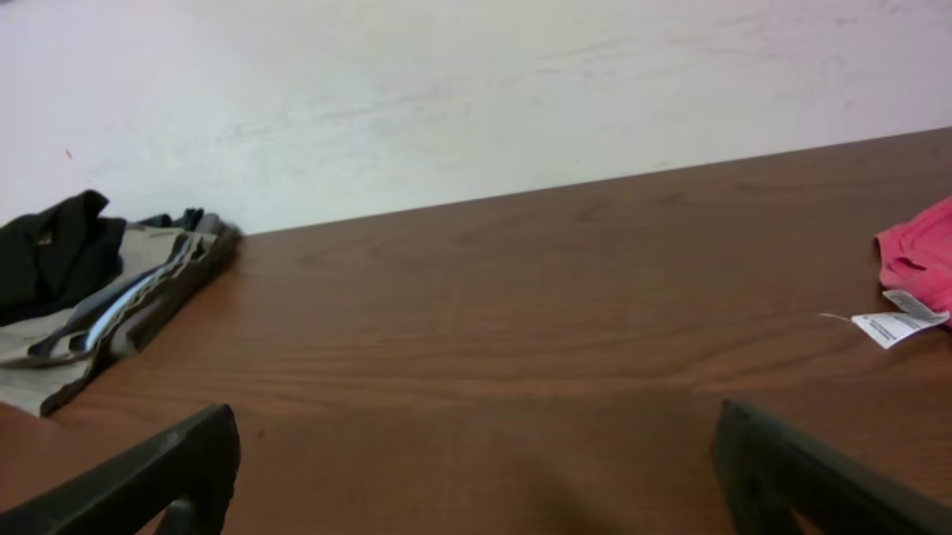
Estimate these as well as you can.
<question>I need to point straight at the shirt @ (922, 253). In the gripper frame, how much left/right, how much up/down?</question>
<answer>It's 30.6 cm right and 5.7 cm down.</answer>
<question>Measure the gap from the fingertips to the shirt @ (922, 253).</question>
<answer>It's 38.8 cm.</answer>
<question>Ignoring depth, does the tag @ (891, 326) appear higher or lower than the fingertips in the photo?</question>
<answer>In the photo, the tag @ (891, 326) appears higher than the fingertips.</answer>
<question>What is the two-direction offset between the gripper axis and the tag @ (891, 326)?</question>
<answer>The gripper should go 26.5 cm right and 8.9 cm down.</answer>
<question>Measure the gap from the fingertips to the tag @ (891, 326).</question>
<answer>It's 33.8 cm.</answer>
